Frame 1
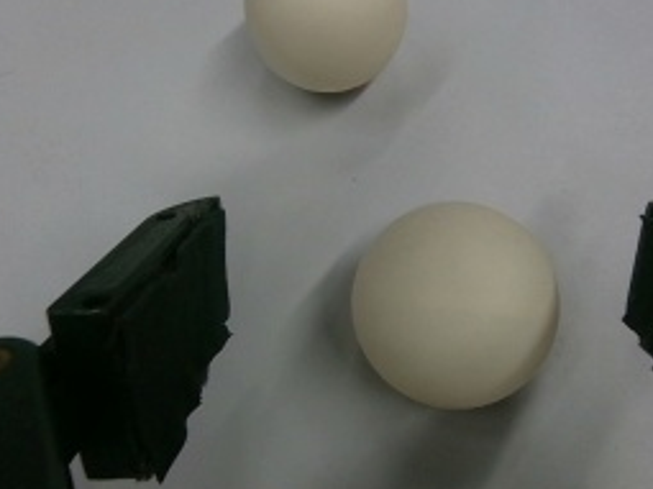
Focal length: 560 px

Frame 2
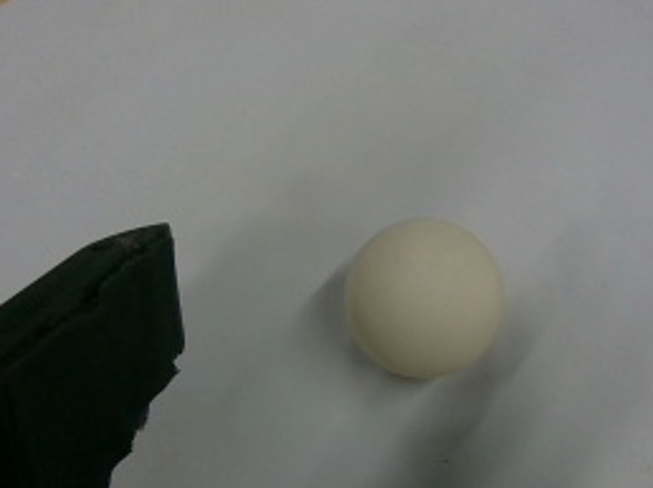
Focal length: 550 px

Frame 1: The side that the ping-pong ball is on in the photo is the right.
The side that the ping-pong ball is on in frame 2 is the right.
